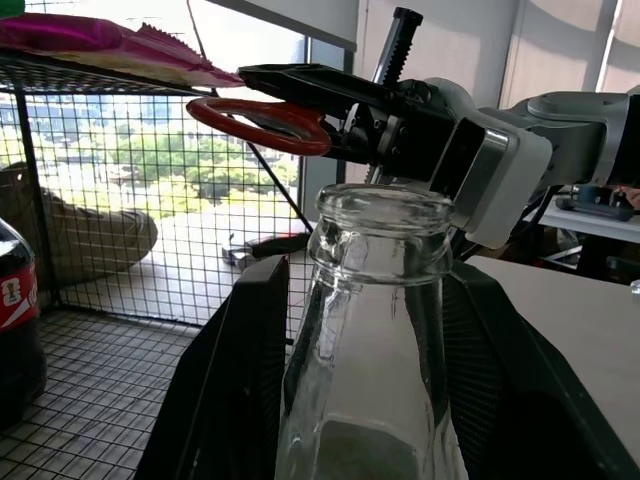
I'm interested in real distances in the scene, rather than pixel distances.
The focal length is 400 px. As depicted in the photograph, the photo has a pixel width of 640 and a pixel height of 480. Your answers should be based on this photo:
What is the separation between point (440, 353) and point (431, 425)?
15mm

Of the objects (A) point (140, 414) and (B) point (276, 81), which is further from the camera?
(A) point (140, 414)

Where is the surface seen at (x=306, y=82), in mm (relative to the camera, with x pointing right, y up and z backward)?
(-6, 72, -177)

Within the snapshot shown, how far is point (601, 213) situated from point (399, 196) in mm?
1255

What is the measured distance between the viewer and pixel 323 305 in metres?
0.09

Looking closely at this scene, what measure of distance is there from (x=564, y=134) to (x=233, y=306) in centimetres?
25.9

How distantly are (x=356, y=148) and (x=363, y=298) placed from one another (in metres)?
0.12

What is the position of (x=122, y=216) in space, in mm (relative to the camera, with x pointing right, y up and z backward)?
(-233, 30, -466)

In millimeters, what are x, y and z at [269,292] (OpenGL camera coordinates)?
(-11, -11, -85)

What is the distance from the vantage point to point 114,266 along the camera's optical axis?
1.480 ft

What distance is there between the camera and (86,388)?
268 millimetres

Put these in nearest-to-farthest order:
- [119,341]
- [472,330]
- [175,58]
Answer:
[472,330], [175,58], [119,341]

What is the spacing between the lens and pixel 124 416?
246 millimetres

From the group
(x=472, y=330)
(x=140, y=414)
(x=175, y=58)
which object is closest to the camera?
(x=472, y=330)

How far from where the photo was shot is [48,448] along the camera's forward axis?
8.62 inches

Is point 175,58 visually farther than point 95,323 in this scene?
No

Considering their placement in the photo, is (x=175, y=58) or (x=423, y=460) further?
(x=175, y=58)

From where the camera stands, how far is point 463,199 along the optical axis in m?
0.16

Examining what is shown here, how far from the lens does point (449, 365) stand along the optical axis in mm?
83

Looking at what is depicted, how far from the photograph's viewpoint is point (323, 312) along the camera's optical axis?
86mm

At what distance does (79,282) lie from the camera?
42.0cm

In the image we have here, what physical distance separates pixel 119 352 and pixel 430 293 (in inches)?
11.97
